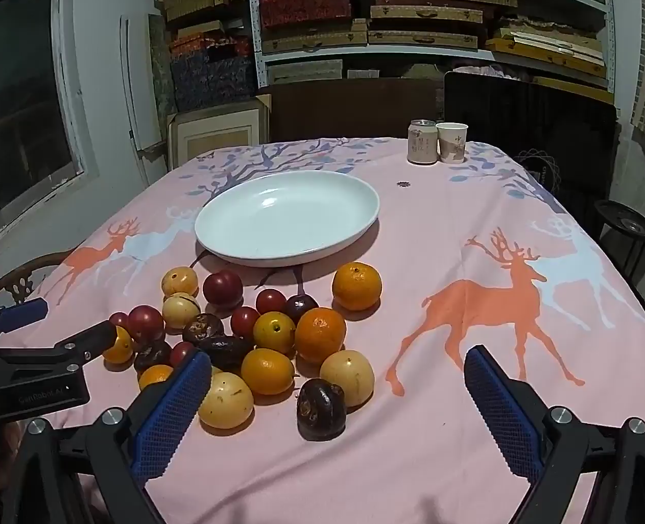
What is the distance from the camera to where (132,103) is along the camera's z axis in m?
1.324

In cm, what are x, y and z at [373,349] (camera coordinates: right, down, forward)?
(4.2, 7.3, 25.4)

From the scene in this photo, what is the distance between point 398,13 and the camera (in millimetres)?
1086

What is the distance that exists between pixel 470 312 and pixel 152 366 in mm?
287

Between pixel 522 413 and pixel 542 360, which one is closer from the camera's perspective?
pixel 522 413

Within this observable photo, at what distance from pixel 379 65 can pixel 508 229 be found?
52.97 inches

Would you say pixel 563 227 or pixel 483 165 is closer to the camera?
pixel 563 227

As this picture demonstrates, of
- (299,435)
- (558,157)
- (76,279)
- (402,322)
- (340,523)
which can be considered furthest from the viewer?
(558,157)

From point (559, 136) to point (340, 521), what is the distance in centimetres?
169.5

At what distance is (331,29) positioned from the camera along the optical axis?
3.945ft

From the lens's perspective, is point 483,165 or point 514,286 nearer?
point 514,286

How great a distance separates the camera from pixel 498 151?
2.185ft

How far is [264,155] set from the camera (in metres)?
0.774

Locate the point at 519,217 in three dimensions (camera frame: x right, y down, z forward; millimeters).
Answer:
(294, -68, 403)

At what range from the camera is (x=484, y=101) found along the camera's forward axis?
1.153 meters

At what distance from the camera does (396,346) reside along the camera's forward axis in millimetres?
253

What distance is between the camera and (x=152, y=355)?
23.5 cm

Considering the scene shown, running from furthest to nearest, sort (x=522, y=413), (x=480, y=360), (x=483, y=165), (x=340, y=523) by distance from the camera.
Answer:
1. (x=483, y=165)
2. (x=340, y=523)
3. (x=480, y=360)
4. (x=522, y=413)

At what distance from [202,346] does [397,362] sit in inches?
6.12

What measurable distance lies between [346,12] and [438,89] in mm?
570

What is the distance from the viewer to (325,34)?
4.026 ft

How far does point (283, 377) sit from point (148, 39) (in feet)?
6.428

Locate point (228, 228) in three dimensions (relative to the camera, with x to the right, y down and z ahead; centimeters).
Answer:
(-13.8, -4.8, 44.4)
